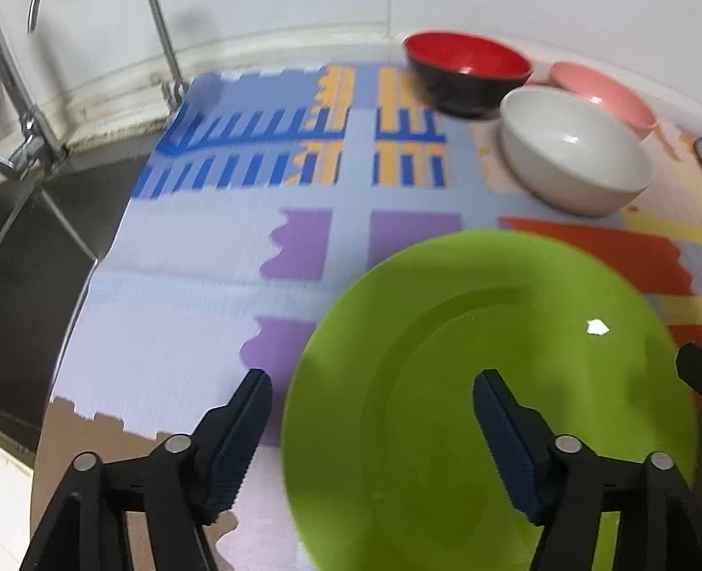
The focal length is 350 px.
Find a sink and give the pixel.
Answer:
[6,285]

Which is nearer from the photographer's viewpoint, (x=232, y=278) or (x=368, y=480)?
(x=368, y=480)

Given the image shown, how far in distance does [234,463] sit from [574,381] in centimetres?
16.2

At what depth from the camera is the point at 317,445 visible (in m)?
0.132

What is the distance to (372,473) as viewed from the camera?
13.0 cm

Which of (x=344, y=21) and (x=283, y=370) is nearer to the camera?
(x=283, y=370)

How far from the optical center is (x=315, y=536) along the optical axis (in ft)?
0.357

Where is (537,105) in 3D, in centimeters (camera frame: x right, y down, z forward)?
(15.3, -15.0, 23.3)

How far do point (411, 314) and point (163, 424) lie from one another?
0.473 feet

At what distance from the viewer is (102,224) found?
0.263 m

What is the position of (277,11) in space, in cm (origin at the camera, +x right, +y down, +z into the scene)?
(-8.9, -30.8, 30.1)

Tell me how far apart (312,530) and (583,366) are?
153 millimetres

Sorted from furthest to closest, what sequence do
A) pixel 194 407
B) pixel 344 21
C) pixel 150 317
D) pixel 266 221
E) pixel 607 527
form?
1. pixel 344 21
2. pixel 266 221
3. pixel 150 317
4. pixel 194 407
5. pixel 607 527

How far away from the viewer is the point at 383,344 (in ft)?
0.521

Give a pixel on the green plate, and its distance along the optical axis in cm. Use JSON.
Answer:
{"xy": [434, 391], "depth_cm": 15.5}

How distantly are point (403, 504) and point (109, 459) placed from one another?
0.161 metres

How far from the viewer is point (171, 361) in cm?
17.9

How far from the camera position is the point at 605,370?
14.7 centimetres

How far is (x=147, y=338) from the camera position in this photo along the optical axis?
188mm
